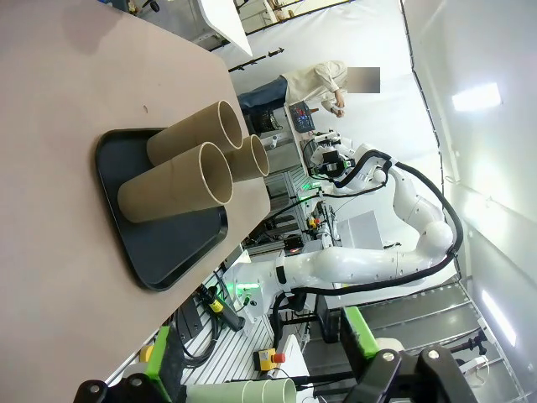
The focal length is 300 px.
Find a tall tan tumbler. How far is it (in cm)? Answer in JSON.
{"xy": [190, 182], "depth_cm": 35.9}
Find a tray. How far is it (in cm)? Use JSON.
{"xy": [163, 248], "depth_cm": 49.0}
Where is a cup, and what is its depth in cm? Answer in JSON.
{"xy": [248, 161], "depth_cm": 55.8}
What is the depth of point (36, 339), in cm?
23.6
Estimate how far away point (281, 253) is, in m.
2.366
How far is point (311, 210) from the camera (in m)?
2.530
